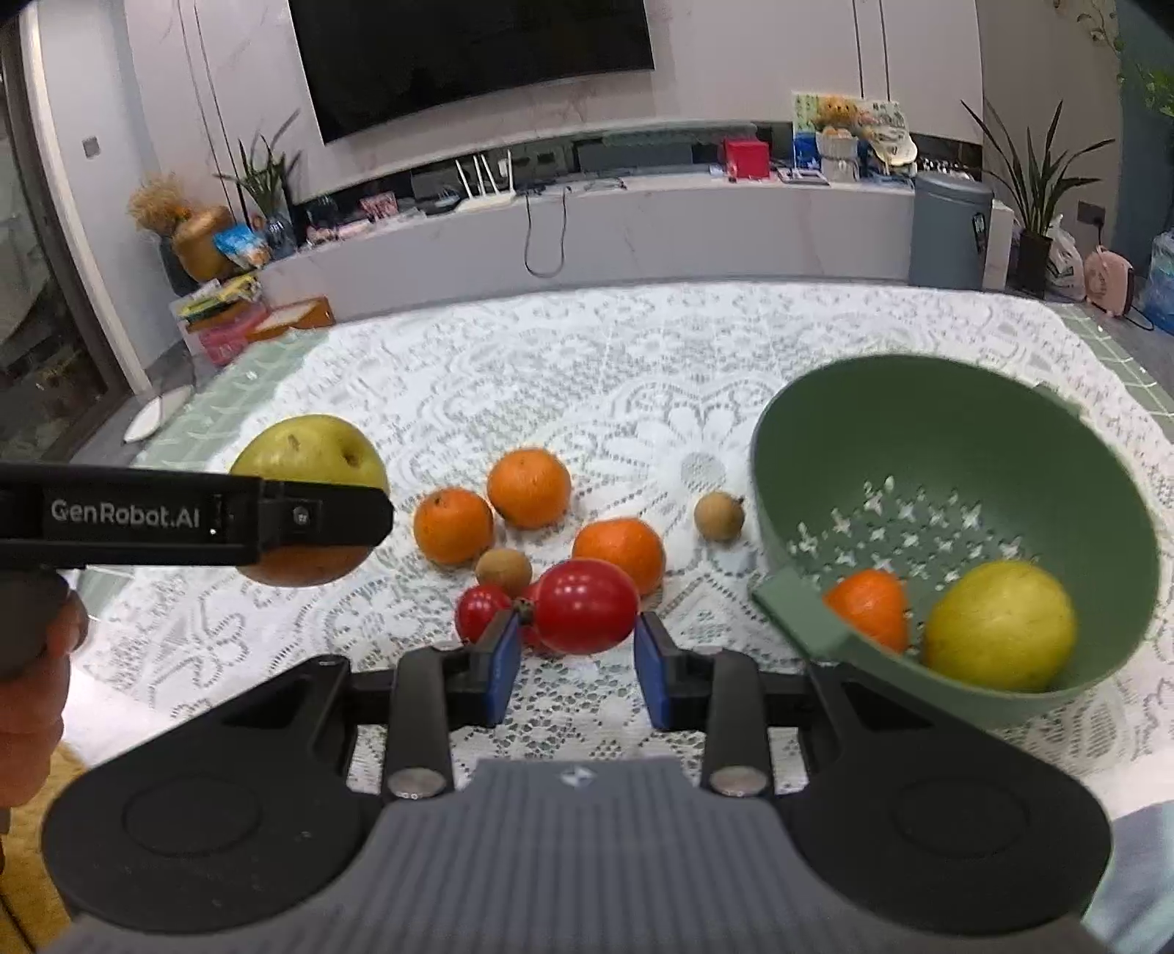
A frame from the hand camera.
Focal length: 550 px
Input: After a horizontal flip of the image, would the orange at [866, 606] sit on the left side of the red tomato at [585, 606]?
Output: yes
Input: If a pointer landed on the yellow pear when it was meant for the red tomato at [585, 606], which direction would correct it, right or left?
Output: left
